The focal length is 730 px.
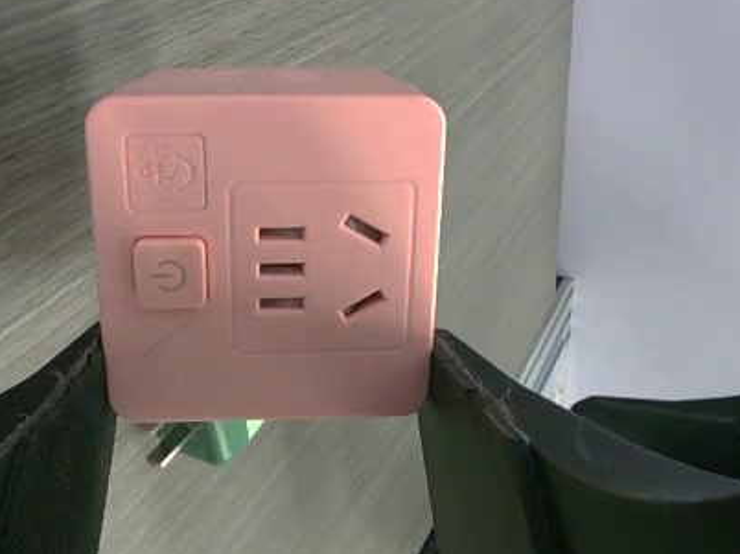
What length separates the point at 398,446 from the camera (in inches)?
16.99

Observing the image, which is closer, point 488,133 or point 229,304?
point 229,304

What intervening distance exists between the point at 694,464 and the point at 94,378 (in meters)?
0.29

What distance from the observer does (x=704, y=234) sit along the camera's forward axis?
2.348 feet

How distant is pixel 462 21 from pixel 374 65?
0.11 meters

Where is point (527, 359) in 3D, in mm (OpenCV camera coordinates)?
(144, 76, 693)

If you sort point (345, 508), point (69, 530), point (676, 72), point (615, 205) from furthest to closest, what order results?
point (615, 205) > point (676, 72) > point (345, 508) > point (69, 530)

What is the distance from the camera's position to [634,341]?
820 mm

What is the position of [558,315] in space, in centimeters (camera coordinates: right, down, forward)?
(19.7, 4.0, 78.9)

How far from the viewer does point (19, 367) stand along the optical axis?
0.18 metres

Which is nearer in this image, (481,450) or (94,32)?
(481,450)

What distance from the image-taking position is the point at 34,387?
0.10 meters

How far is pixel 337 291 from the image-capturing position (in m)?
0.12

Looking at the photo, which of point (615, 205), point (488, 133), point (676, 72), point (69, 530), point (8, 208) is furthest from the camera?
point (615, 205)

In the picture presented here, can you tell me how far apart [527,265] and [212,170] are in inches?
21.23

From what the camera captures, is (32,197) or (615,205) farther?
(615,205)

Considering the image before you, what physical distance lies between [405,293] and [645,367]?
0.77m

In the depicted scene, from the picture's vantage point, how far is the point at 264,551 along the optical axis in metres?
0.31

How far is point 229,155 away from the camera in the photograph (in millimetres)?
113

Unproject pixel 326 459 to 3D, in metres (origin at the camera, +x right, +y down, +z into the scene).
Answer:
(-0.021, 0.086, 0.347)

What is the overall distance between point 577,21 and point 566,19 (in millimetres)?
64

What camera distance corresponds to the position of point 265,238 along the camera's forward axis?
119 millimetres

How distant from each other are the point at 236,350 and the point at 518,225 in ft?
1.56
